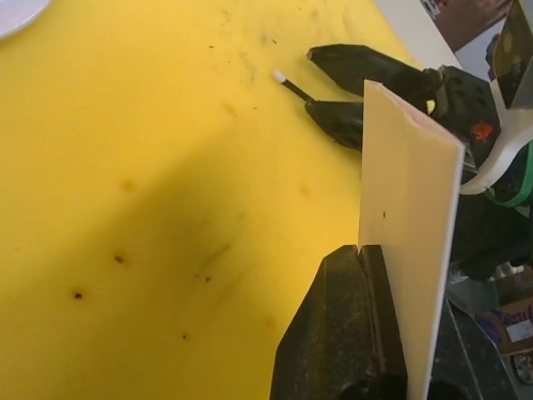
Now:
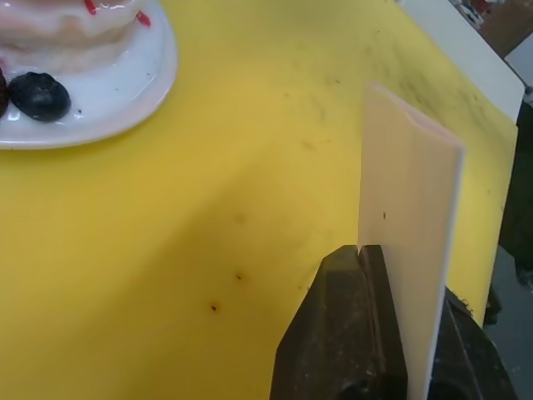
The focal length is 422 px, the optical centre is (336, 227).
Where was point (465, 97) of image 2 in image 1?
hidden
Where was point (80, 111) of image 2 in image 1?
out of view
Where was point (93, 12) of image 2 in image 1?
out of view
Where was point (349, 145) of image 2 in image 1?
[279, 115]
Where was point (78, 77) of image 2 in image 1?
out of view
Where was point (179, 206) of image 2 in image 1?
[44, 162]
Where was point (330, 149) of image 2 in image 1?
[256, 116]
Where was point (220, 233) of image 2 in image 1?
[98, 201]
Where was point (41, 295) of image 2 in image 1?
out of view
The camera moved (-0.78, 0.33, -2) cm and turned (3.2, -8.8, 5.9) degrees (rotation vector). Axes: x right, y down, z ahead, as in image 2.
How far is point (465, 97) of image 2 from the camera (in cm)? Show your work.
Same point in image 1: hidden, so can't triangulate
Depth by eye ≈ 36.8 cm
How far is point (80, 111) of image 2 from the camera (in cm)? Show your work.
Same point in image 1: out of view, so can't triangulate
Depth by eye ≈ 12.7 cm
